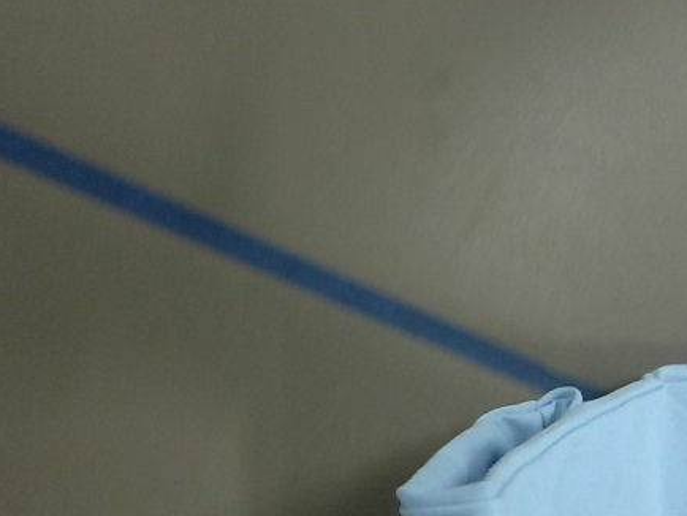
**Question:** Which is closer to where the photo was taken from, the surface at column 271, row 470 or the surface at column 470, row 513?
**Answer:** surface at column 470, row 513

**Question:** Determine whether the surface at column 684, row 54 or the surface at column 174, row 174 is closer to the camera.
**Answer:** surface at column 174, row 174

**Question:** From the camera, how far is the surface at column 670, row 108? (in m) Digits only.
**Answer:** 0.335

**Question:** how far away is the surface at column 652, row 493 from the camera in this shot
(in m) Digits only.
**Answer:** 0.264

**Question:** What's the depth to the surface at column 91, row 239? (in m) Digits only.
**Answer:** 0.248

